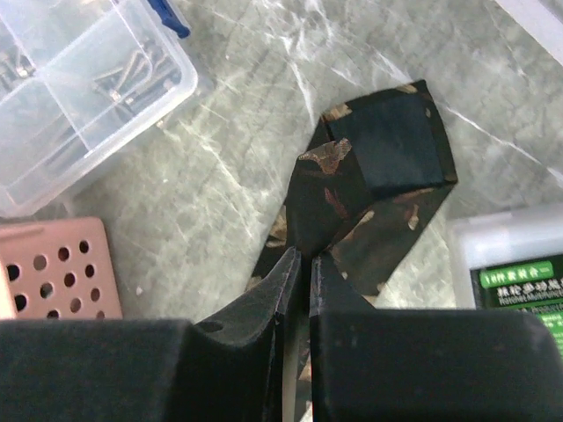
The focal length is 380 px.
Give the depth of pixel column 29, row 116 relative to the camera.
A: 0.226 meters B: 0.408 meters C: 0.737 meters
A
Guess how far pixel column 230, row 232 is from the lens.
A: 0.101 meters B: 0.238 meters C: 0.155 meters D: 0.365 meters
B
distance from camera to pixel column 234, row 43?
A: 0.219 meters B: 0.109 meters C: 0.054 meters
A
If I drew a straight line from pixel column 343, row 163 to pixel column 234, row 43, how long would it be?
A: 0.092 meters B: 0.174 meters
A
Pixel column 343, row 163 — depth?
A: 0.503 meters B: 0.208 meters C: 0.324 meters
B
